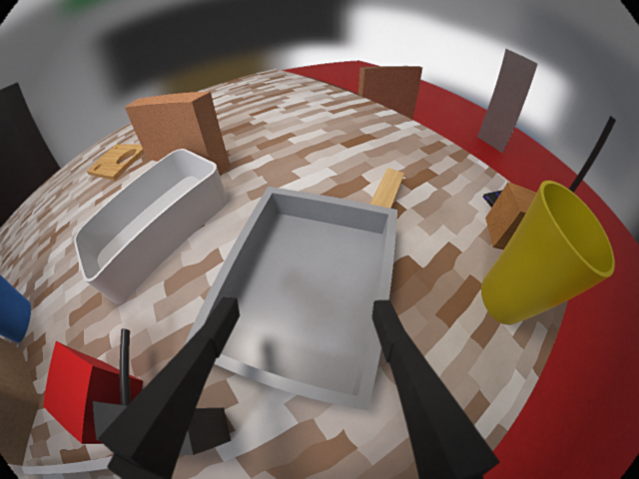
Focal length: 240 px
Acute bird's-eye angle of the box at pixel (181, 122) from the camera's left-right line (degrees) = 25 degrees
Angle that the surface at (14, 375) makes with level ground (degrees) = 90 degrees
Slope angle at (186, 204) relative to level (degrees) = 90 degrees
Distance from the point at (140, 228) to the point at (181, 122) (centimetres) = 12.9 cm
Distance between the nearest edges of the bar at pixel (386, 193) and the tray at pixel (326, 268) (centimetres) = 1.3 cm
